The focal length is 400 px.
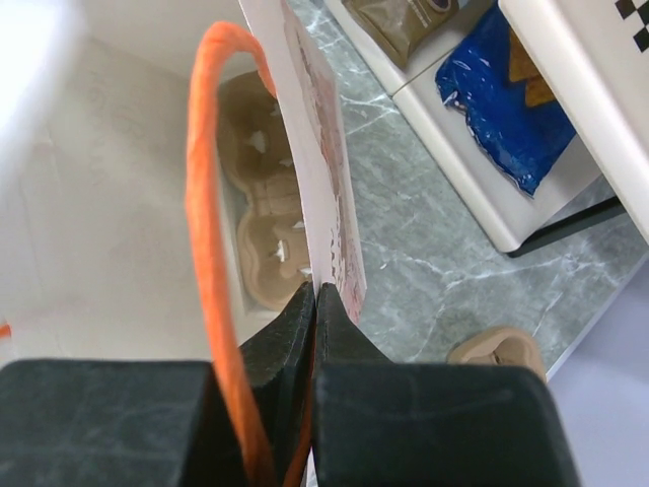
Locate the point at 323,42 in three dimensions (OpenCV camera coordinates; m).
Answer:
(-0.009, -0.222, 0.443)

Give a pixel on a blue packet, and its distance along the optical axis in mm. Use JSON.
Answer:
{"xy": [507, 91], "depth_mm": 418}

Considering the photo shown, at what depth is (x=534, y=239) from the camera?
0.462 metres

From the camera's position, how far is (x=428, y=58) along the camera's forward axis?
440 mm

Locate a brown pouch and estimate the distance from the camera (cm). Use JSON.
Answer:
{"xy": [407, 21], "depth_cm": 40.1}

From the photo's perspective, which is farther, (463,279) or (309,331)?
(463,279)

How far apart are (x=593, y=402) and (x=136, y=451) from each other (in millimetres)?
600

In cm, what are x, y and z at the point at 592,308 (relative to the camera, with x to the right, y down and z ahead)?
(34.7, 9.0, 52.6)

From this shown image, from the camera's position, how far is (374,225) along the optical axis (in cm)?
46.4

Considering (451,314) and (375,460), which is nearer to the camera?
(375,460)

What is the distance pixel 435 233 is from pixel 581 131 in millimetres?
226

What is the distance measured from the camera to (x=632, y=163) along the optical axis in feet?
0.851

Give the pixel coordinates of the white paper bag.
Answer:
[325,213]

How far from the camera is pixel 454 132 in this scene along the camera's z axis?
1.469 feet

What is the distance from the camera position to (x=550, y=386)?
551 mm

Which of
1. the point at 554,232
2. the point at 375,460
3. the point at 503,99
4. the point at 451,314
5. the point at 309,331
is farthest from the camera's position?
the point at 451,314

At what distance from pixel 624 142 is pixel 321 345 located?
0.270m

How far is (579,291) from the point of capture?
520 millimetres

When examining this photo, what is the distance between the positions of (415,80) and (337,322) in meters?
0.399

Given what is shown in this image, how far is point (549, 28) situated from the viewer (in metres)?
0.244
